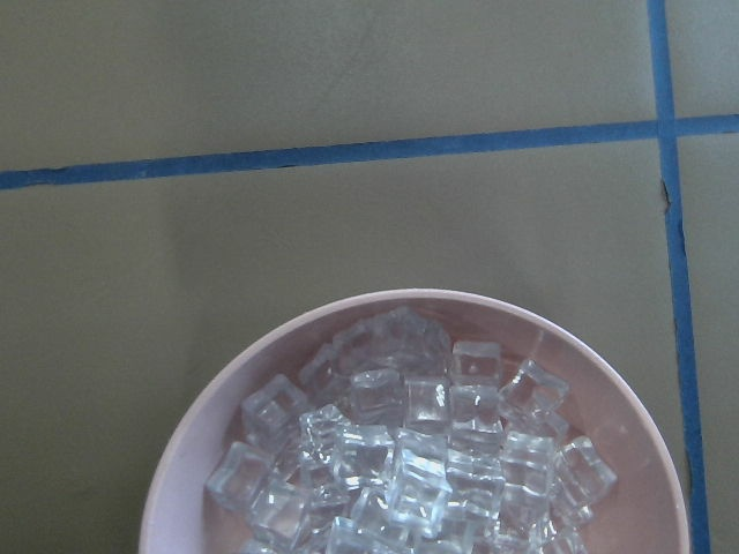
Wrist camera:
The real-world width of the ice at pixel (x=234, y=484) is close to 21mm.
